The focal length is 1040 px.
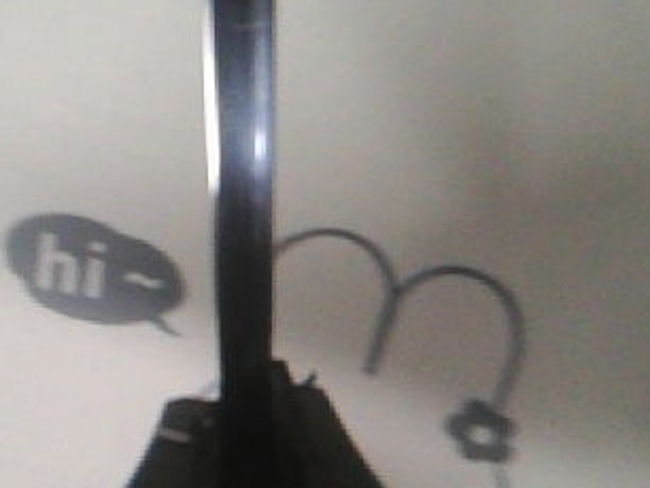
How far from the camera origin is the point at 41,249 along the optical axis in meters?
0.178

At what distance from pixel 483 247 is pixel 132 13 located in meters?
0.070

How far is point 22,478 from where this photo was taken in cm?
18.8

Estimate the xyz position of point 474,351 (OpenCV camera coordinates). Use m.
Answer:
(0.025, 0.018, 0.183)

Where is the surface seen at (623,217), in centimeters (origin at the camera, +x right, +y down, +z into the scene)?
(4.9, -0.5, 17.8)

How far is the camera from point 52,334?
0.181 metres

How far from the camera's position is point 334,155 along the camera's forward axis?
175mm

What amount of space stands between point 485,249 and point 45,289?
0.248 ft

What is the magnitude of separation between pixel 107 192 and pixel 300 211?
0.033 metres

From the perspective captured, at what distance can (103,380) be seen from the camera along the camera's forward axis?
0.184 m

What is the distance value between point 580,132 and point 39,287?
0.311ft

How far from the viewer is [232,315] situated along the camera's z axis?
0.122 metres

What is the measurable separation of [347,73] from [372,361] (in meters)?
0.050

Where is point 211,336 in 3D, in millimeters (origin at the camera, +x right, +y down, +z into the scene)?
(-20, 16, 182)

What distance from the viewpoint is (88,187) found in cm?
17.6

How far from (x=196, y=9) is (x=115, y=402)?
0.070 metres

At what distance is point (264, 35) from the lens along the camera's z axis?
0.113 meters

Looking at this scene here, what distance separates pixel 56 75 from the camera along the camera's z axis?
0.171 meters
